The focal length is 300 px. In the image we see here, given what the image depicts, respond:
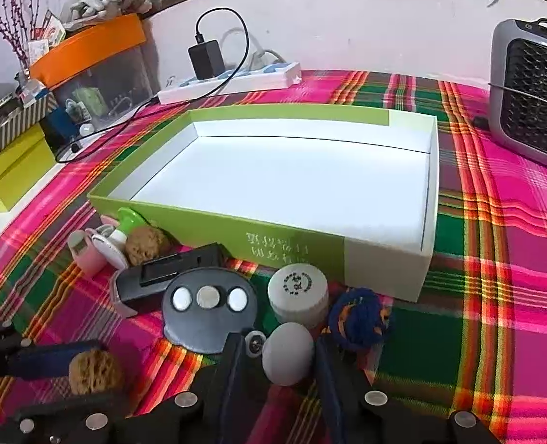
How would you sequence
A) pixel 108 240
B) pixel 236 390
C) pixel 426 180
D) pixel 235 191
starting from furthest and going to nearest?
1. pixel 235 191
2. pixel 426 180
3. pixel 108 240
4. pixel 236 390

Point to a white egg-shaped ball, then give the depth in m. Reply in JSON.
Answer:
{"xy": [287, 360], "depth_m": 0.104}

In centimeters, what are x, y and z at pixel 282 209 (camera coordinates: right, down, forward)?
(0.6, -0.8, 19.7)

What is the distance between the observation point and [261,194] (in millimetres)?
213

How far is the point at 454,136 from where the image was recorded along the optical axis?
0.245m

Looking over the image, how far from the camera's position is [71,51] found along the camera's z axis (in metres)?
0.392

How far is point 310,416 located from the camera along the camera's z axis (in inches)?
3.93

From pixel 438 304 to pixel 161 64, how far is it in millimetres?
711

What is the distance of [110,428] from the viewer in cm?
5.5

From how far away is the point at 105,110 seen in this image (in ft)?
1.702

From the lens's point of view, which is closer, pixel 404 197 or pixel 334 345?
pixel 334 345

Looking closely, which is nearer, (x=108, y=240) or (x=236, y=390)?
(x=236, y=390)

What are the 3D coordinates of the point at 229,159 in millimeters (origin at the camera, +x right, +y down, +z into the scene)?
(-39, -57, 264)

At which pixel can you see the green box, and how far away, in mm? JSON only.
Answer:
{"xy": [230, 228], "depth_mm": 151}

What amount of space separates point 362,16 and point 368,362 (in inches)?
19.51

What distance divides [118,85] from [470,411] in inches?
27.78

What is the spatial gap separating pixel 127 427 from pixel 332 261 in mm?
107

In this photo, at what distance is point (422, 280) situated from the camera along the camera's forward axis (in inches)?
4.60

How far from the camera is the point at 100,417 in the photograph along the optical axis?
0.059 m
